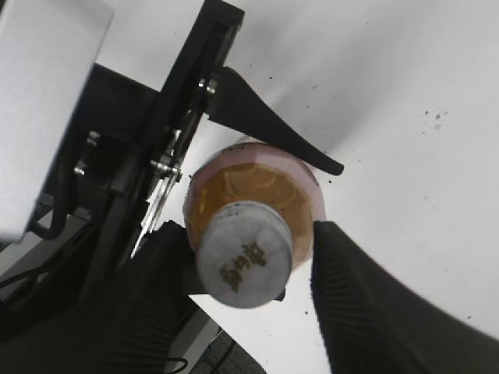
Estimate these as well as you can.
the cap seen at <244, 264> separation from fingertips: 1.3 centimetres
